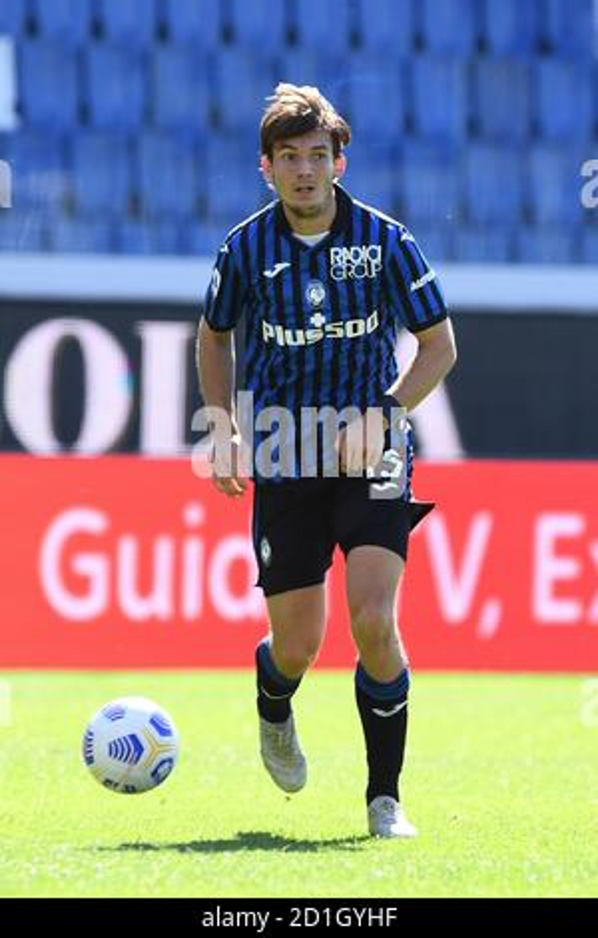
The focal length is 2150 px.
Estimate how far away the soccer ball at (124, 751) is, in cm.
592.8
